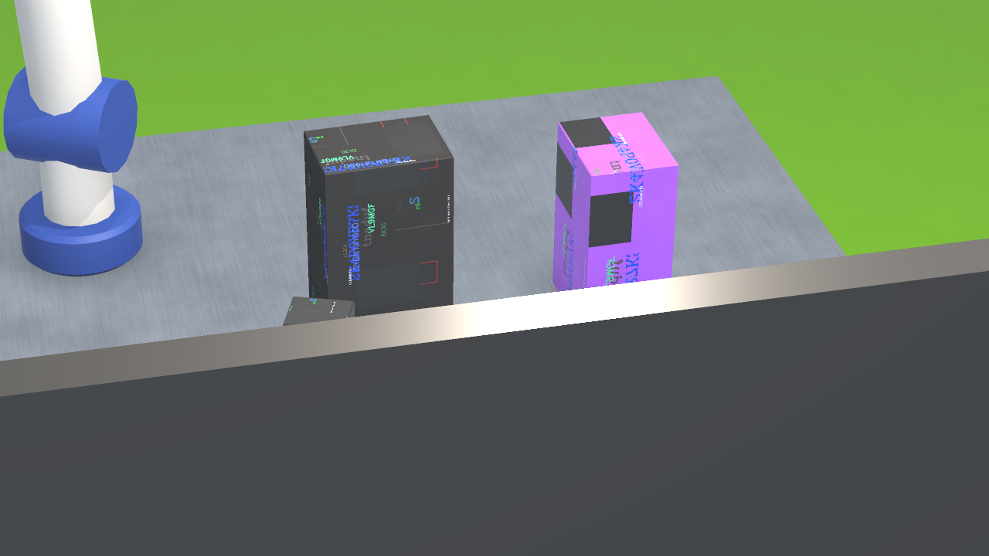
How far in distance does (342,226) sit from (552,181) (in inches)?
13.42

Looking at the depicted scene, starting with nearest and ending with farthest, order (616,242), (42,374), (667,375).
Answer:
(42,374), (667,375), (616,242)

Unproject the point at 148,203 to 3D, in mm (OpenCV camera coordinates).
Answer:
(-276, -59, 1871)

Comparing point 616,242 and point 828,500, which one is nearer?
point 828,500

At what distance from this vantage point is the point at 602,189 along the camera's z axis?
1648mm

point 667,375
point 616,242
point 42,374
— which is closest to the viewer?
point 42,374

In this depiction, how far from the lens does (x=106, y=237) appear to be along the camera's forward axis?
1.765 metres

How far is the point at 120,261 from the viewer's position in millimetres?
1783

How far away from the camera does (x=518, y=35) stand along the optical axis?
3538 millimetres

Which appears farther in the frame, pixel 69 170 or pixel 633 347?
pixel 69 170

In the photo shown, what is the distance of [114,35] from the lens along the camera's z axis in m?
3.516

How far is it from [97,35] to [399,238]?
6.536 ft

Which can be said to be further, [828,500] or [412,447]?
[828,500]

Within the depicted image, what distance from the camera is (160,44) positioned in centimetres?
349.5

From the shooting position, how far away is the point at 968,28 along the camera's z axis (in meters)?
3.580

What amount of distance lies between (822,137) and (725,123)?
131.1 centimetres

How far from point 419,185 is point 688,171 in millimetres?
383

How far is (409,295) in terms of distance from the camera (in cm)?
165.4

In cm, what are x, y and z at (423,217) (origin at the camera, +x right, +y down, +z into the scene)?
(-4.9, -4.2, 162.4)

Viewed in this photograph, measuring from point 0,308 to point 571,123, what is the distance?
44.4 cm

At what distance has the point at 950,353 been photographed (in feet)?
2.691

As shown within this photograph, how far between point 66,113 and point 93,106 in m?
0.022

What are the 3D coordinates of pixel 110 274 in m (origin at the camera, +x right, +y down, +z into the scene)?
(-0.291, -0.003, 1.781)
